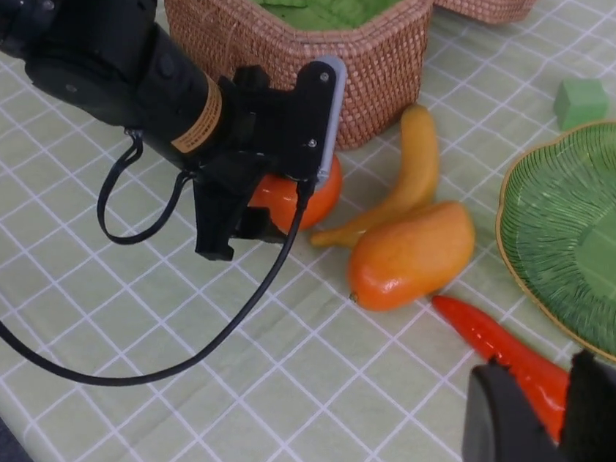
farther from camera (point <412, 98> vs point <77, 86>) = point <412, 98>
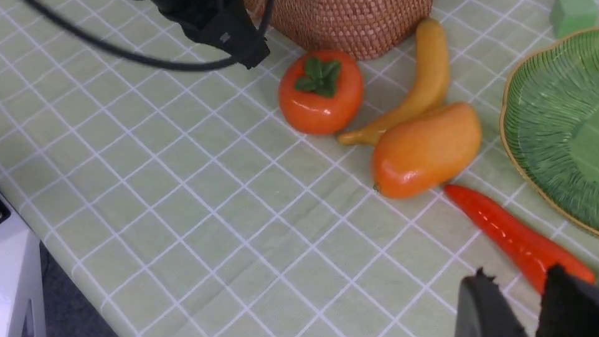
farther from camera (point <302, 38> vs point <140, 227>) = point <302, 38>
